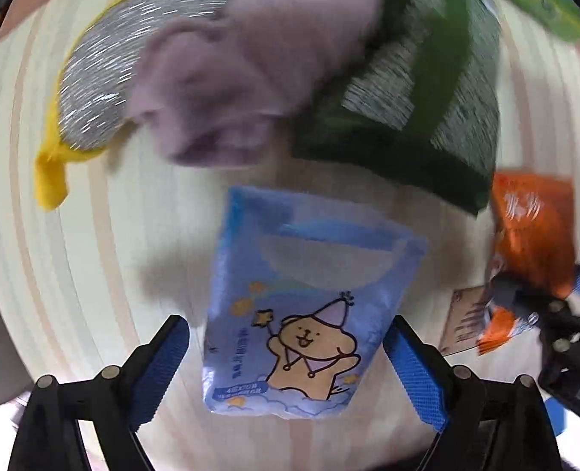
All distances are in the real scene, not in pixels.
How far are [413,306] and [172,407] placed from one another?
0.473ft

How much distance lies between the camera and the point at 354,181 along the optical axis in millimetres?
94

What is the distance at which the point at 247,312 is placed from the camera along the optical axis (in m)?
0.08

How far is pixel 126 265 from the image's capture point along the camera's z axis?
0.312 ft

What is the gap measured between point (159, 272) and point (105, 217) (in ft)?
0.11

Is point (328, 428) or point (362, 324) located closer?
point (362, 324)

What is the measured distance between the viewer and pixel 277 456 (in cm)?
13.9

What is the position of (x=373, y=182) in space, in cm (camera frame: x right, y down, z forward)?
(3.2, -2.0, 9.5)

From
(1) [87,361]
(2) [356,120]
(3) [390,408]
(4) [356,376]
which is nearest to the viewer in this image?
(2) [356,120]

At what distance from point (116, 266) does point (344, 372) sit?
0.10m

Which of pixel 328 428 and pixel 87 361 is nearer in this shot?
pixel 87 361

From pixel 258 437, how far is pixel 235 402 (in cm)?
7.7

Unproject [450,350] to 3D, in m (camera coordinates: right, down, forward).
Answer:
(0.091, 0.064, 0.117)

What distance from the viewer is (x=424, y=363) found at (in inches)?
2.67

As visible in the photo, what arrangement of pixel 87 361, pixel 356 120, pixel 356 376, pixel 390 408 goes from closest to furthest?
pixel 356 120 < pixel 356 376 < pixel 87 361 < pixel 390 408

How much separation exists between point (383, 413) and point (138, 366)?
0.14 m

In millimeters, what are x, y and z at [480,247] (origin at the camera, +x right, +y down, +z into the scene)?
(91, 5, 102)

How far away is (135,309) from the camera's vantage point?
10.0 centimetres

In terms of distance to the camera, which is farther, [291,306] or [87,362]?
[87,362]

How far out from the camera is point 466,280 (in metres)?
0.10

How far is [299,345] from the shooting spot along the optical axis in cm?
8.1

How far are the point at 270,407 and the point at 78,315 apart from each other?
10.8 cm

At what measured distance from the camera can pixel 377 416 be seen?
13.1 centimetres
